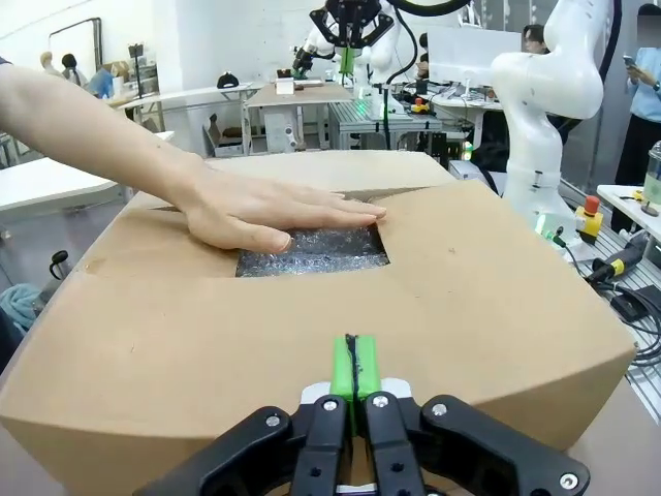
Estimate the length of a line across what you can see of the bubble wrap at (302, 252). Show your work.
Actual size ≈ 9.8 cm
Opposite edges: (239, 256), (382, 247)
Apparent size = √((382 - 239)² + (256 - 247)²) = 143 px
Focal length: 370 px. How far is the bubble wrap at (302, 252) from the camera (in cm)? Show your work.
Distance = focal length × actual size / apparent size = 370 × 9.8 / 143 = 25.4 cm
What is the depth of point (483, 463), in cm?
7.9
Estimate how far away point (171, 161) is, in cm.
28.2
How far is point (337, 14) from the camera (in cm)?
46.4
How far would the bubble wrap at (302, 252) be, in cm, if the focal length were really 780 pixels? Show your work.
Distance = focal length × actual size / apparent size = 780 × 9.8 / 143 = 53.5 cm
